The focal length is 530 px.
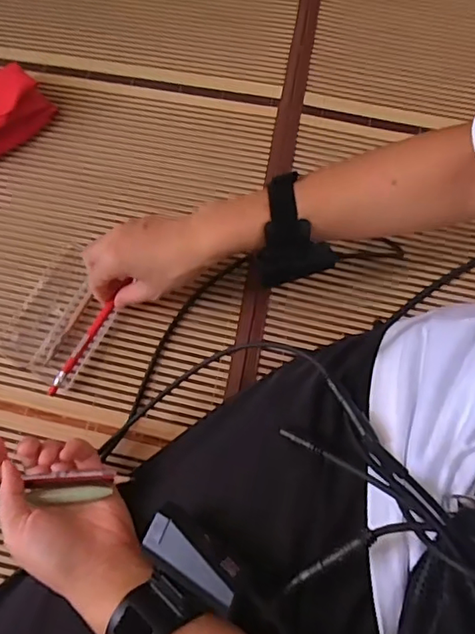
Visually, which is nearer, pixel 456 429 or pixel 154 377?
pixel 456 429

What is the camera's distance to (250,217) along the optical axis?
1.418ft

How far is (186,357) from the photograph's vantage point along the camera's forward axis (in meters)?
0.521

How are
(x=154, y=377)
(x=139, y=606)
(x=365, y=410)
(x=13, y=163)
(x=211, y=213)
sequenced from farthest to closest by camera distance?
(x=13, y=163), (x=154, y=377), (x=211, y=213), (x=365, y=410), (x=139, y=606)

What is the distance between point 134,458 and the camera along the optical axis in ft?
1.618

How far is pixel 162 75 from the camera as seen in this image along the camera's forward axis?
620mm

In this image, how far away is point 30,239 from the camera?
545 millimetres

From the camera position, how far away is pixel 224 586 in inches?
12.97

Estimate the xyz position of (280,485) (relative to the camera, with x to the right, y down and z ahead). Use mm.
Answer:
(29, 116, 390)

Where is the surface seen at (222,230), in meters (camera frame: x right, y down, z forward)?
(-0.013, -0.073, 0.439)

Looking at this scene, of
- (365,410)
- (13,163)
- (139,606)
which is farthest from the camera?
(13,163)

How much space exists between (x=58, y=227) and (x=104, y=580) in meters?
0.351

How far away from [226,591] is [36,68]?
1.968 ft

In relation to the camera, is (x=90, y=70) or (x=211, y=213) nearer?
(x=211, y=213)

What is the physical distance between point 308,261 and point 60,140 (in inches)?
12.91

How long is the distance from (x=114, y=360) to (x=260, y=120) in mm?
321

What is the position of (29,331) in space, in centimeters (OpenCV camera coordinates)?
(-20.8, 1.4, 51.2)

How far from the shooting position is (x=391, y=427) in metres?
0.384

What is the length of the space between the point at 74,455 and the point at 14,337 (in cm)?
16.0

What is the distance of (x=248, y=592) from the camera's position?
33.4 cm

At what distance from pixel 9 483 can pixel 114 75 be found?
0.476 meters

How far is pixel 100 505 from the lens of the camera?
0.396 meters

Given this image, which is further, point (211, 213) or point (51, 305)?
point (51, 305)
